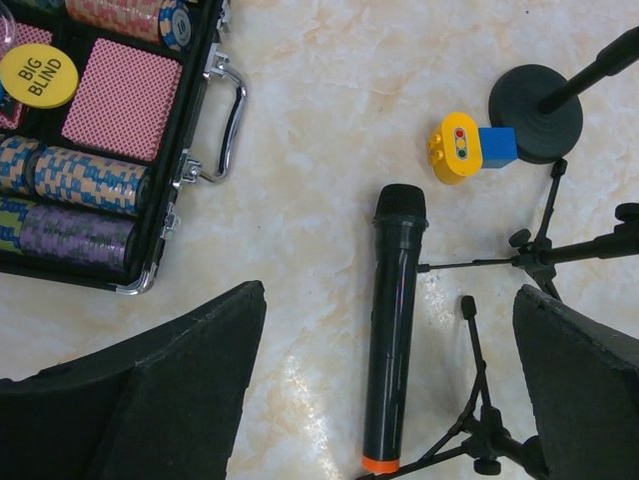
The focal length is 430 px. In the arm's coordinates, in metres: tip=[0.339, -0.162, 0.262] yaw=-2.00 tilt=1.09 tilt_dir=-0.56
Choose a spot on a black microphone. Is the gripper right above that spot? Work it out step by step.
Black microphone: at (399, 215)
Spot straight below the gripper: (316, 316)
Gap right in the picture ≈ 0.062 m
Gap up in the picture ≈ 0.083 m
Picture right, in the arm's axes = (cos(yaw), sin(yaw)) = (cos(-2.00), sin(-2.00)) = (-0.416, -0.909)
Picture up, in the arm's axes = (-sin(yaw), cos(yaw)) = (0.909, -0.416)
Move = gap right × picture right + gap up × picture up = 0.062 × (-0.416, -0.909) + 0.083 × (0.909, -0.416) = (0.050, -0.091) m
Target = tip + move = (0.339, -0.162) + (0.050, -0.091) = (0.389, -0.253) m
Length of the move = √(0.050² + (-0.091)²) = 0.104 m
Lined up (within 0.02 m)? 0.104 ≥ 0.02, so no
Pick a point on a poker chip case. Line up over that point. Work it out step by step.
Poker chip case: at (76, 137)
Spot straight below the gripper: (316, 316)
Gap right in the picture ≈ -0.194 m
Gap up in the picture ≈ 0.133 m
Picture right, in the arm's axes = (cos(yaw), sin(yaw)) = (cos(-2.00), sin(-2.00)) = (-0.416, -0.909)
Picture up, in the arm's axes = (-sin(yaw), cos(yaw)) = (0.909, -0.416)
Move = gap right × picture right + gap up × picture up = -0.194 × (-0.416, -0.909) + 0.133 × (0.909, -0.416) = (0.202, 0.121) m
Target = tip + move = (0.339, -0.162) + (0.202, 0.121) = (0.541, -0.041) m
Length of the move = √(0.202² + 0.121²) = 0.235 m
Lined up before moving (within 0.02 m)? 0.235 ≥ 0.02, so no
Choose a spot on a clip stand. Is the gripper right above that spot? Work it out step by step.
Clip stand: at (490, 444)
Spot straight below the gripper: (316, 316)
Gap right in the picture ≈ 0.131 m
Gap up in the picture ≈ -0.098 m
Picture right, in the arm's axes = (cos(yaw), sin(yaw)) = (cos(-2.00), sin(-2.00)) = (-0.416, -0.909)
Picture up, in the arm's axes = (-sin(yaw), cos(yaw)) = (0.909, -0.416)
Move = gap right × picture right + gap up × picture up = 0.131 × (-0.416, -0.909) + (-0.098) × (0.909, -0.416) = (-0.144, -0.078) m
Target = tip + move = (0.339, -0.162) + (-0.144, -0.078) = (0.195, -0.240) m
Length of the move = √((-0.144)² + (-0.078)²) = 0.164 m
Lined up (within 0.02 m)? 0.164 ≥ 0.02, so no
